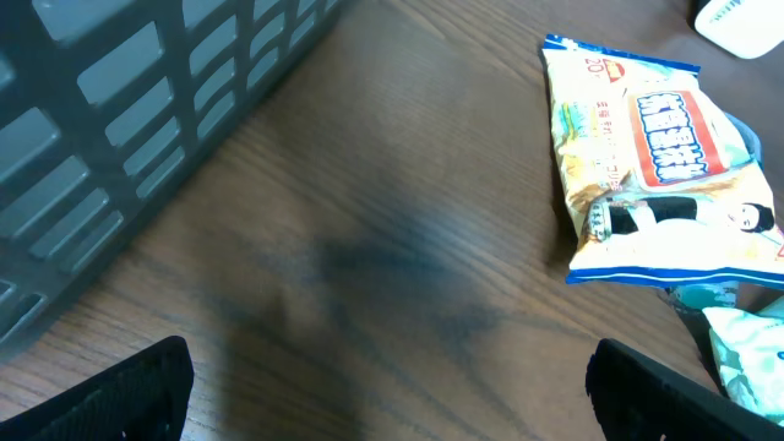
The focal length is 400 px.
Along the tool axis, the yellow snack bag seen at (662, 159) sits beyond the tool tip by 16.8cm.
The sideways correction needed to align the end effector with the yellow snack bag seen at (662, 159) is 16.7cm right.
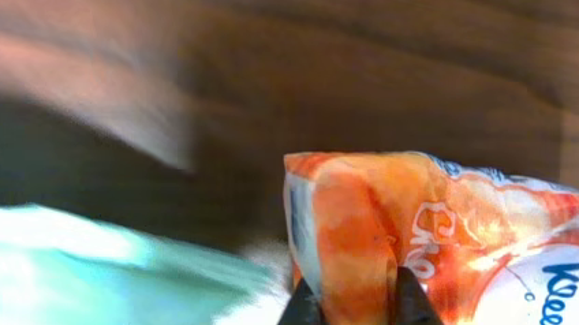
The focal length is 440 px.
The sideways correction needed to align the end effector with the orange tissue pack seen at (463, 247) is 2.4cm right.
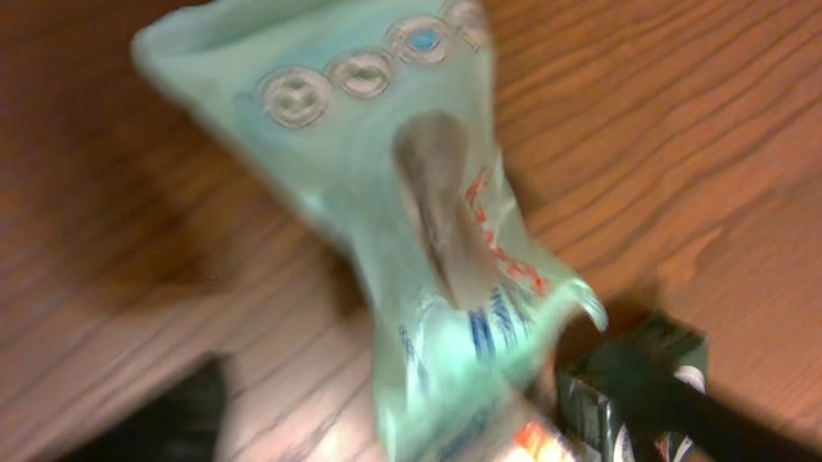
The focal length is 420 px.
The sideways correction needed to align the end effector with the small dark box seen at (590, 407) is 7.3cm right.
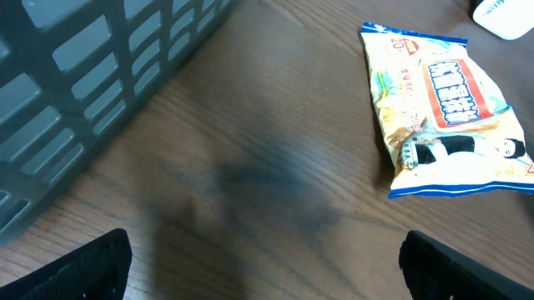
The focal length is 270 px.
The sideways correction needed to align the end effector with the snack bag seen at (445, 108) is 16.4cm right.
